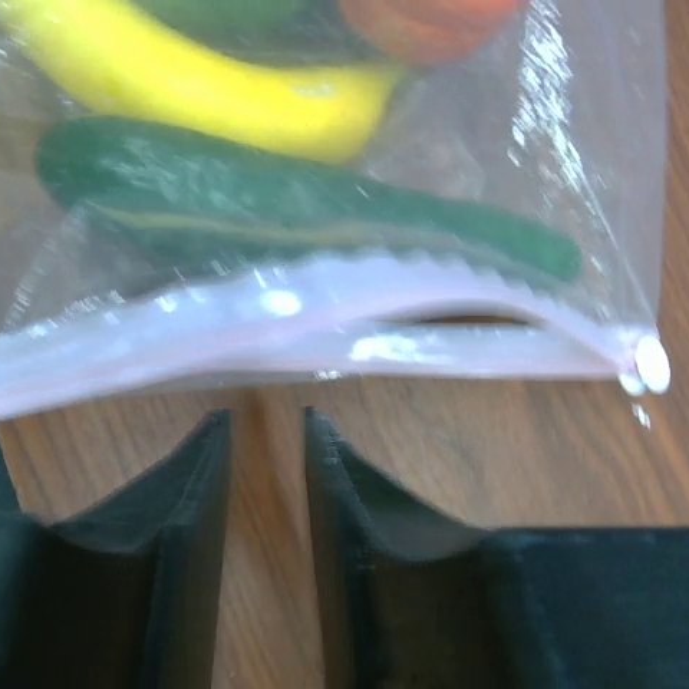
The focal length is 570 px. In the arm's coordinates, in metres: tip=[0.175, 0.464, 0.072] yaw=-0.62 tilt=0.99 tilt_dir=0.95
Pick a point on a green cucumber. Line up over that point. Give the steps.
Green cucumber: at (303, 200)
Spot straight below the gripper: (266, 420)
Gap right in the picture ≈ 0.013 m
Gap up in the picture ≈ 0.075 m
Picture right, in the arm's axes = (cos(yaw), sin(yaw)) = (cos(-0.62), sin(-0.62)) = (0.814, -0.581)
Picture up, in the arm's axes = (-sin(yaw), cos(yaw)) = (0.581, 0.814)
Move = gap right × picture right + gap up × picture up = 0.013 × (0.814, -0.581) + 0.075 × (0.581, 0.814) = (0.054, 0.053) m
Goal = tip + move = (0.175, 0.464) + (0.054, 0.053) = (0.229, 0.517) m
Length of the move = √(0.054² + 0.053²) = 0.076 m
Lined up before the move (within 0.02 m)? 0.076 ≥ 0.02, so no
